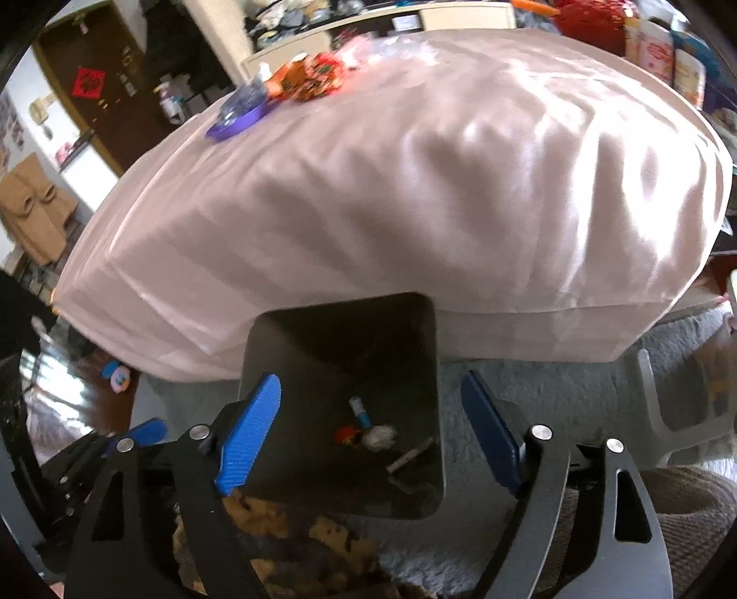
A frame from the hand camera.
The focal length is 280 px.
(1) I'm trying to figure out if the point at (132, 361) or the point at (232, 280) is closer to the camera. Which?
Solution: point at (232, 280)
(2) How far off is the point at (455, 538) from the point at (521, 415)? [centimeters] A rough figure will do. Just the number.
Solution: 38
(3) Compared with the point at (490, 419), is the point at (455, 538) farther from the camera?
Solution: Yes
